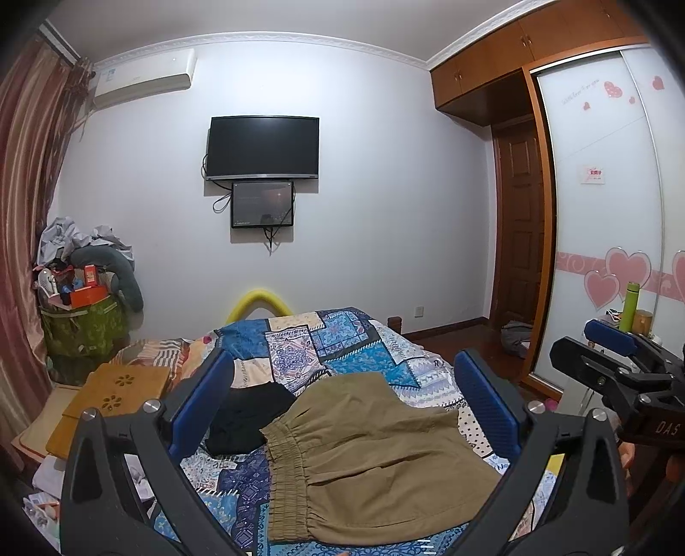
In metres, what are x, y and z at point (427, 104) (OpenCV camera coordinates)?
(0.735, -1.499, 1.855)

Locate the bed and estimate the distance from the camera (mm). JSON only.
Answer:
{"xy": [343, 343], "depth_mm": 926}

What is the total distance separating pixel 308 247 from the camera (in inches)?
68.75

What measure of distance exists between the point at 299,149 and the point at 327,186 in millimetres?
328

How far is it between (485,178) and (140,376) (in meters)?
2.915

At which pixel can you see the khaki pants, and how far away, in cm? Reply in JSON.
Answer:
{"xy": [372, 461], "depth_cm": 32.1}

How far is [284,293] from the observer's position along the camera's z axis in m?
1.746

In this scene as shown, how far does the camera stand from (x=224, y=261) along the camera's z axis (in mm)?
1577

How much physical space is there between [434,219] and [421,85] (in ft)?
4.098

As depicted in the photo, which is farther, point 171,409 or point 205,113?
point 205,113

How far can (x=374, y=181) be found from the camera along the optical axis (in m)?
1.819

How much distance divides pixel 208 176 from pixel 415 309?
1.853 meters

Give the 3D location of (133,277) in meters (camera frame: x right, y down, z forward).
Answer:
(-1.355, 0.006, 1.298)

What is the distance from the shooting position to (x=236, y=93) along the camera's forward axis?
1.374 metres

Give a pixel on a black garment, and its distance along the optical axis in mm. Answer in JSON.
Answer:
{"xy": [248, 417], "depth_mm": 566}

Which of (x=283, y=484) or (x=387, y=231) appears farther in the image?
(x=387, y=231)

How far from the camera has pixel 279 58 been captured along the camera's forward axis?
1401 millimetres

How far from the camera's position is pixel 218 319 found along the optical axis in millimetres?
1617

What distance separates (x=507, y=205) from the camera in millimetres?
2068
